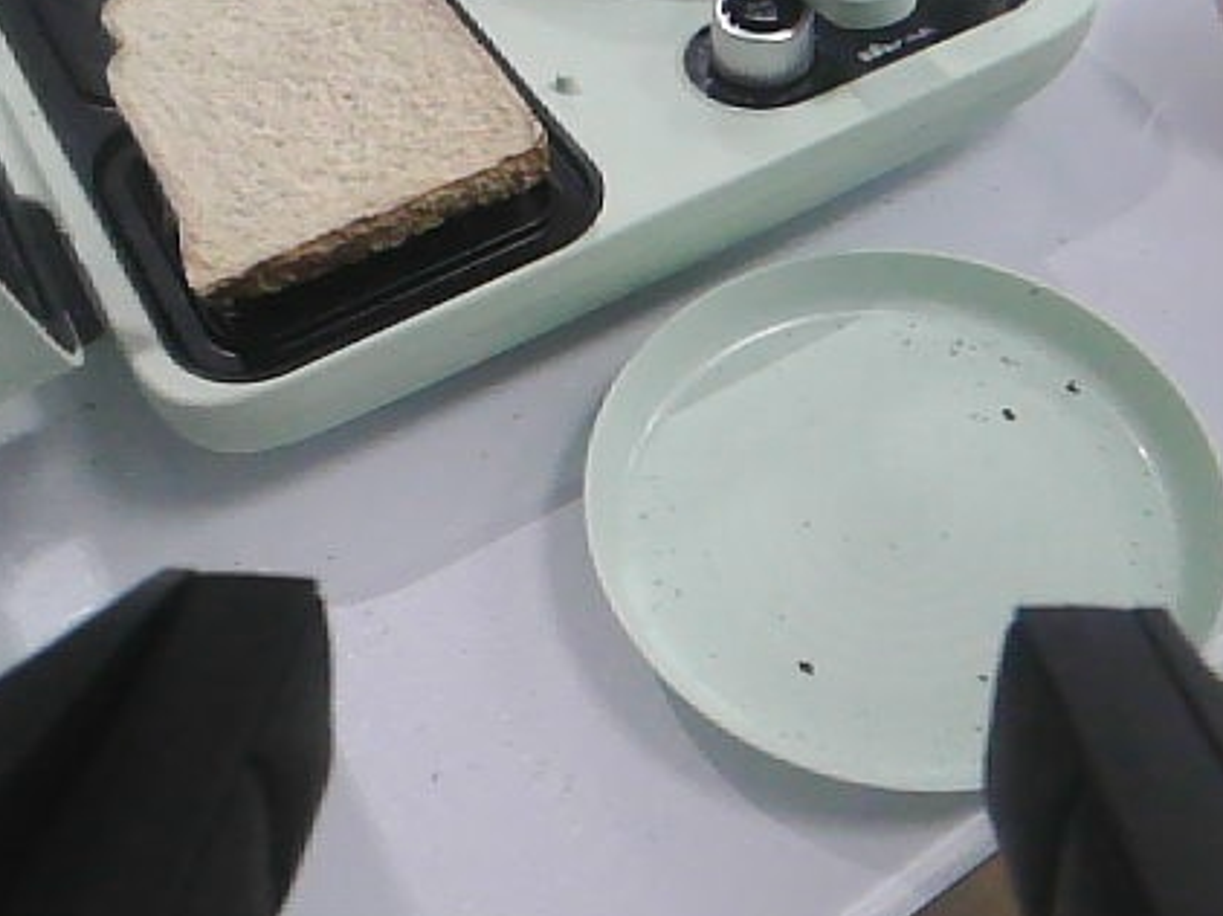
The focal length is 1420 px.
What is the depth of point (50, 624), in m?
0.415
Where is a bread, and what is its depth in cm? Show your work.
Pixel: (311, 105)
Opposite edges: (143, 147), (458, 21)
Size in the image = √((458 − 143)² + (147 − 21)²) = 339 px
Actual size ≈ 10.2 cm
Distance from the camera = focal length × actual size / size in the image = 1420 × 10.2 / 339 = 42.7 cm
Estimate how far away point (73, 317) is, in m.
0.388
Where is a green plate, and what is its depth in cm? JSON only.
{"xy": [870, 453], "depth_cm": 44.2}
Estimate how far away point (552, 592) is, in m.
0.419
